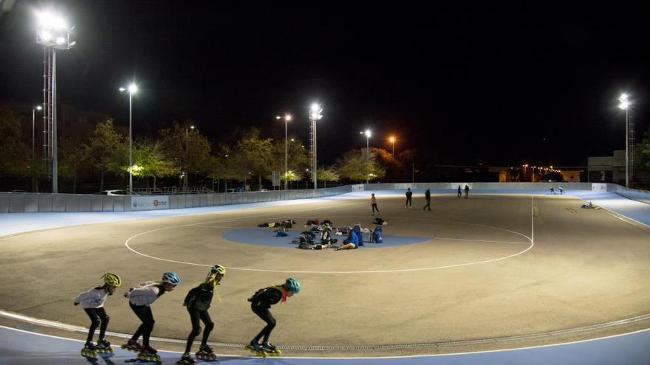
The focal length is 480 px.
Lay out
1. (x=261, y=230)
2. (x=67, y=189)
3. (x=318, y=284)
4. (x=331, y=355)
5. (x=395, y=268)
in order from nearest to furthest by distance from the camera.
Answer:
(x=331, y=355) → (x=318, y=284) → (x=395, y=268) → (x=261, y=230) → (x=67, y=189)

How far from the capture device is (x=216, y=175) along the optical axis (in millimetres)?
66500

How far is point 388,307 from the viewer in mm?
9773

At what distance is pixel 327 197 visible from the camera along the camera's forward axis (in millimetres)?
63406

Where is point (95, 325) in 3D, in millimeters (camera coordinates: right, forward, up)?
(-3264, 6816, -2040)

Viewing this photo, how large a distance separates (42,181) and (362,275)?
5370 centimetres

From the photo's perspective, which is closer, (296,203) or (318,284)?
(318,284)

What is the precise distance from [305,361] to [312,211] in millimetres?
30907

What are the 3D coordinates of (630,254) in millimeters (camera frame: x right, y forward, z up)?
(10762, 16875, -2525)

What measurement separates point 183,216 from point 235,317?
25154mm

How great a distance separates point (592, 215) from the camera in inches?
1334

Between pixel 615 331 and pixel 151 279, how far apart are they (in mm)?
10568

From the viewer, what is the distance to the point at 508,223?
2805cm

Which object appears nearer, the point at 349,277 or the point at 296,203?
the point at 349,277

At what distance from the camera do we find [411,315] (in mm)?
9180

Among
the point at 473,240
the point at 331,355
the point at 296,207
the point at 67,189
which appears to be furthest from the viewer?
the point at 67,189

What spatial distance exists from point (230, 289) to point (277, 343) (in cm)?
405

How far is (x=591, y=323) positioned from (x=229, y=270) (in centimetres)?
910

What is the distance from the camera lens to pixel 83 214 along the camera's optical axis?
31.6 metres

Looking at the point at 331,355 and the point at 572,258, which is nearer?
the point at 331,355

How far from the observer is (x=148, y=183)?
59031 mm

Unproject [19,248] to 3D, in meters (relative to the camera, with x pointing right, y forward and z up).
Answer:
(-11.47, 17.98, -2.47)

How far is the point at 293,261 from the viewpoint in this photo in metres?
15.5
